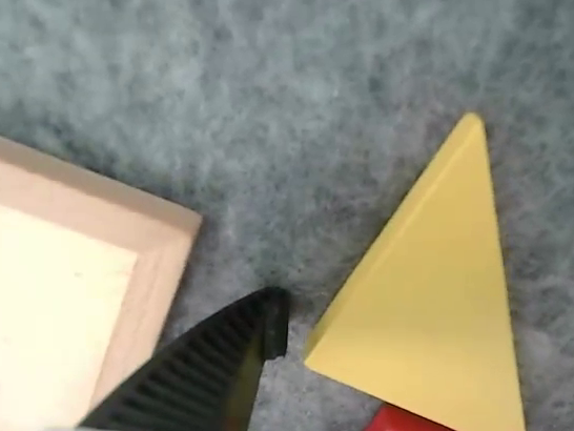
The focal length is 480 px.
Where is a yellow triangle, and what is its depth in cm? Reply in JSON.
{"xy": [430, 298], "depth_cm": 10.9}
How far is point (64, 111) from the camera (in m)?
0.103
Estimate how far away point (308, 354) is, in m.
0.120
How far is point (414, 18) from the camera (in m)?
0.092
